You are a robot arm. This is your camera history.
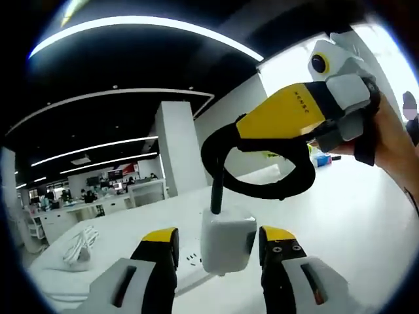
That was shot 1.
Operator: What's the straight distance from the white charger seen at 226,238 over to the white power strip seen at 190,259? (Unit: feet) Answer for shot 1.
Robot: Somewhere around 0.4 ft.
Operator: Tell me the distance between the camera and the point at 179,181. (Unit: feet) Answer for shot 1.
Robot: Approximately 8.5 ft.
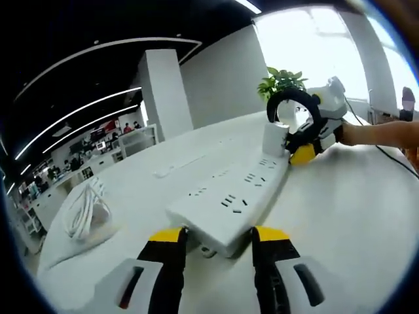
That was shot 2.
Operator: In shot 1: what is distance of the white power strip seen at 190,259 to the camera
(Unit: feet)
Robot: I'd say 0.6 ft.
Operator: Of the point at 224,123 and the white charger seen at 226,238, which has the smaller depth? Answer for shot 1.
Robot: That would be the white charger seen at 226,238.
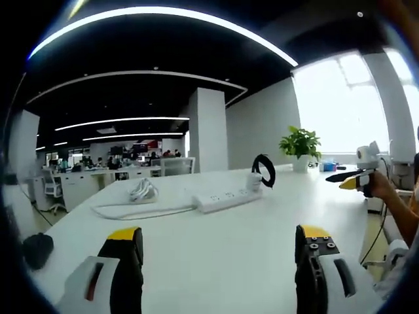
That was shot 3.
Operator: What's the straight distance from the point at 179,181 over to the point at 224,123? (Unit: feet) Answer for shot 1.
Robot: roughly 5.3 ft
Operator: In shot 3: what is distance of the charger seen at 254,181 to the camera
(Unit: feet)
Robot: Estimated at 1.3 ft.
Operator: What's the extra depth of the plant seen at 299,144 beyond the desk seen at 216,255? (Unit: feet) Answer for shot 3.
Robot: Approximately 2.4 ft.
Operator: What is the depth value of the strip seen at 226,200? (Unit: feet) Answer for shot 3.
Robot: 1.1 ft or so.
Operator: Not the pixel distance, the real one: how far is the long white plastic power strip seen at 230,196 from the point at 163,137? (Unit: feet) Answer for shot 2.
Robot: The distance is about 8.7 ft.
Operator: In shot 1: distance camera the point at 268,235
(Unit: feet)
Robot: Roughly 0.3 ft from the viewpoint.
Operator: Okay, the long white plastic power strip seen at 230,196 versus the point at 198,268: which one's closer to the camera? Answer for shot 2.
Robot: That's the point at 198,268.
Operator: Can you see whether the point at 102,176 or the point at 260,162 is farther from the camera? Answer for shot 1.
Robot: I'd go with the point at 102,176.
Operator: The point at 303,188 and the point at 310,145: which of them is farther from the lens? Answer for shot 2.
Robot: The point at 310,145 lies farther out.
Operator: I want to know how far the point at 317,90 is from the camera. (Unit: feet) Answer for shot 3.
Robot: About 5.6 ft.
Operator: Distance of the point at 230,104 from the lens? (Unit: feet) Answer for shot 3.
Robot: 12.6 ft, roughly.
